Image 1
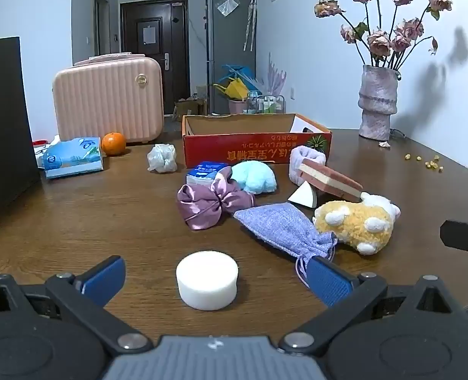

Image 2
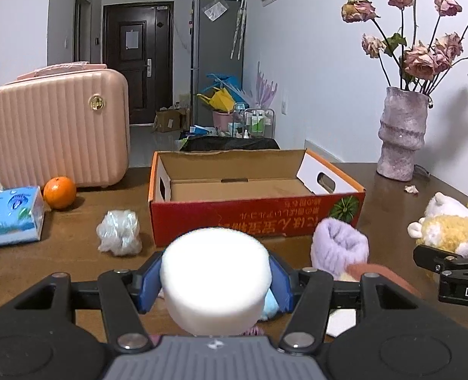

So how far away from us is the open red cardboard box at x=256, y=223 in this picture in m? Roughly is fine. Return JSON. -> {"answer_m": 0.39}
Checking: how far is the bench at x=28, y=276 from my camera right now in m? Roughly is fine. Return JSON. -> {"answer_m": 0.29}
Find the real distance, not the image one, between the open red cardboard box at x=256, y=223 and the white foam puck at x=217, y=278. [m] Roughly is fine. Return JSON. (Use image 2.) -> {"answer_m": 0.28}
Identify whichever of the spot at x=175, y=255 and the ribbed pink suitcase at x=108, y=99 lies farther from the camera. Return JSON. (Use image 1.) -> {"answer": "ribbed pink suitcase at x=108, y=99"}
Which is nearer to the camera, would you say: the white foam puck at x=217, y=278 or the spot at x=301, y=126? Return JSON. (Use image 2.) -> {"answer": "white foam puck at x=217, y=278"}
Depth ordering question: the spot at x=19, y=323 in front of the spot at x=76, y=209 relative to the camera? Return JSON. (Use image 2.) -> {"answer": true}
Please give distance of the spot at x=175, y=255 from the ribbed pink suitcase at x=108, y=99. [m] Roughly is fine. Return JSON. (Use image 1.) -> {"answer_m": 0.53}
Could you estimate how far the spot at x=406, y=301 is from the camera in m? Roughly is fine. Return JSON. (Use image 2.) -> {"answer_m": 0.08}
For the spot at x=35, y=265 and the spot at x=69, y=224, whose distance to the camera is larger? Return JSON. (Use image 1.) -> {"answer": "spot at x=69, y=224"}
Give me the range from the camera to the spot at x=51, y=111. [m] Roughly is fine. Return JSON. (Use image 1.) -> {"answer_m": 2.49}
